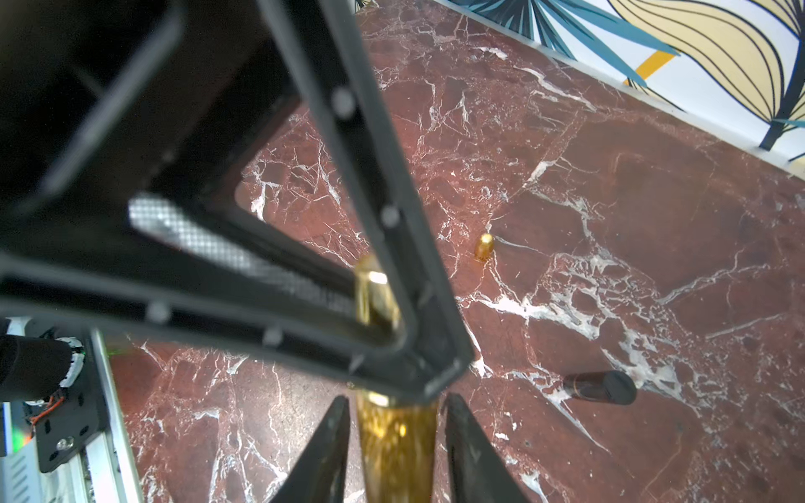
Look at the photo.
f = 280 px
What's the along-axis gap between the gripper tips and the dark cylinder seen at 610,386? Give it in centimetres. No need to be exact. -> 7
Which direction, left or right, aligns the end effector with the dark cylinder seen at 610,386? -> right
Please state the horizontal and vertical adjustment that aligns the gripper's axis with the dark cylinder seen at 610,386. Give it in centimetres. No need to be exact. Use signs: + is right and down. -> [14, 7]
